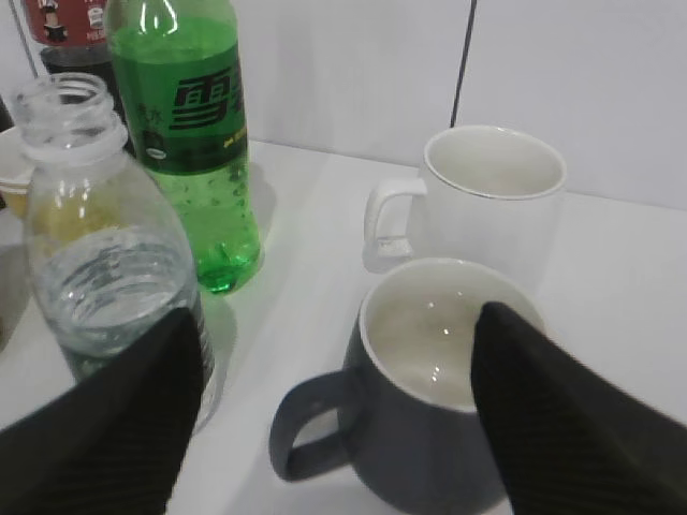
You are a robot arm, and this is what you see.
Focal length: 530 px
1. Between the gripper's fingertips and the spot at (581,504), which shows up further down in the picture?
In the picture, the spot at (581,504) appears further down.
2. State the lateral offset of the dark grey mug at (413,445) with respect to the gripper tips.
Should be 2.8 centimetres to the right.
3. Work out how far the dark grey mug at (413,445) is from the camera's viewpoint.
It's roughly 19.7 centimetres from the lens.
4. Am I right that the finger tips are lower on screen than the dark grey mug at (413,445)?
No.
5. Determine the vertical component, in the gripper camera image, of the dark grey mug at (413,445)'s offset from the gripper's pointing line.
Around 7.9 centimetres down, I think.
